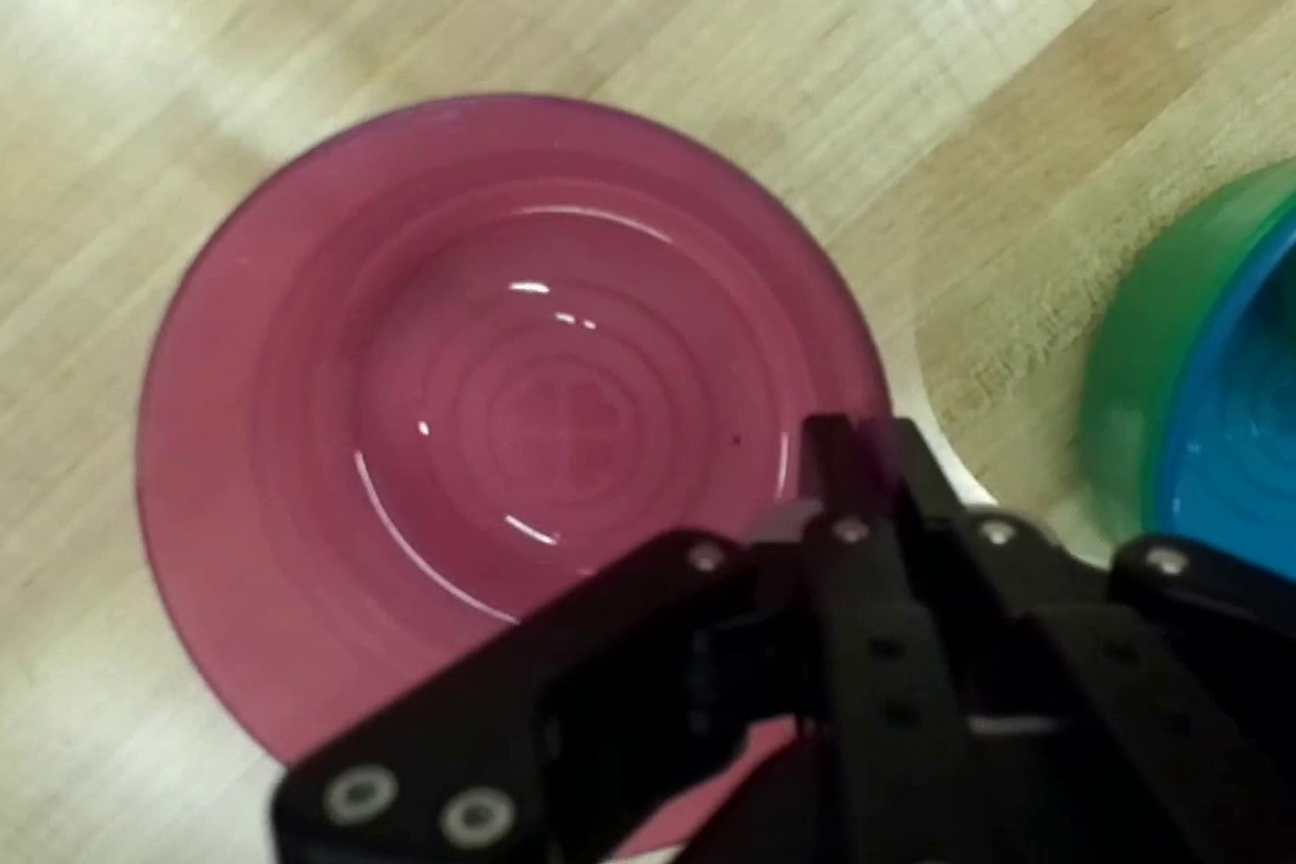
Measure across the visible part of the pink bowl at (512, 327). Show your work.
Real size ≈ 13.8 cm
Edge pixels: (144, 533), (786, 210)
Apparent size = √((786 - 144)² + (533 - 210)²) = 719 px
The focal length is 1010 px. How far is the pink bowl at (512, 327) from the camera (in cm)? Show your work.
Depth = focal length × real size / apparent size = 1010 × 13.8 / 719 = 19.4 cm
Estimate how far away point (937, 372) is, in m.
0.21
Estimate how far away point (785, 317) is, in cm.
19.2
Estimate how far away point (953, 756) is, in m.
0.08
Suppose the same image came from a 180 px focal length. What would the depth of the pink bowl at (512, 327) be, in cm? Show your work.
Depth = focal length × real size / apparent size = 180 × 13.8 / 719 = 3.5 cm
